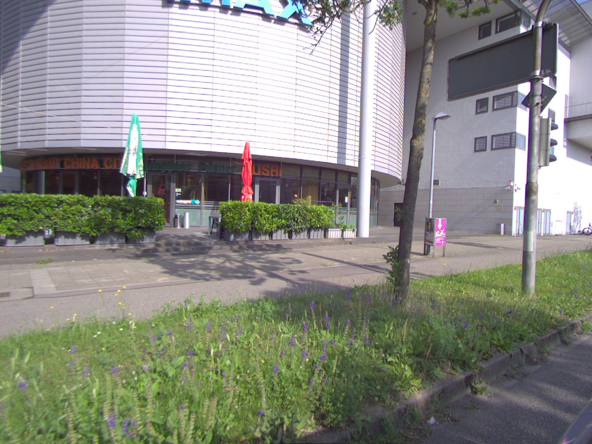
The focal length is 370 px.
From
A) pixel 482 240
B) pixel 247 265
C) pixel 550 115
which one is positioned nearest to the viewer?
pixel 550 115

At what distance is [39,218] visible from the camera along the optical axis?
929 cm

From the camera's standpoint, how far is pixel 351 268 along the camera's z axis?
8.81 metres

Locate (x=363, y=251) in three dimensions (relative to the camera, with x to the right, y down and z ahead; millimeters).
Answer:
(2266, 953, 12282)

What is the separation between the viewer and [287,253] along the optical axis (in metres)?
11.0

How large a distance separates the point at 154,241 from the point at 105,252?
1507 mm

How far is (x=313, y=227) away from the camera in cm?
1483

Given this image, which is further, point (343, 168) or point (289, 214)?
point (343, 168)

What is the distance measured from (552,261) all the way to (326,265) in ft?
19.6

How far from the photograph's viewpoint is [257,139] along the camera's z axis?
16.4 m

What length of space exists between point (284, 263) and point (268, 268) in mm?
791

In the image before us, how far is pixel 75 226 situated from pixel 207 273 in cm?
449

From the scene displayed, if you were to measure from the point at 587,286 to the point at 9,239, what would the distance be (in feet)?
40.8

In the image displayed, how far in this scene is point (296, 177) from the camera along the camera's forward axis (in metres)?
18.9

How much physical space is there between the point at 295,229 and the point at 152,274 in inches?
292

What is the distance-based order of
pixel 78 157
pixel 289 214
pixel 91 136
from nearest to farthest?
1. pixel 289 214
2. pixel 91 136
3. pixel 78 157

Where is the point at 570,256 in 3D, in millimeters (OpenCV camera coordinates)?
(7779, 953, 10187)

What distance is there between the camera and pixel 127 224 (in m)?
10.4

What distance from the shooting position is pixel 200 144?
52.1ft

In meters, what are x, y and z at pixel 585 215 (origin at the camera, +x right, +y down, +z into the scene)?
(28.56, -0.60, 35.45)

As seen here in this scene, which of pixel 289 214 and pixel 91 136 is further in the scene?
pixel 91 136

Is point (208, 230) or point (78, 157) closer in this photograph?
point (208, 230)

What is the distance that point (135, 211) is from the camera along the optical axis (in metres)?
10.5
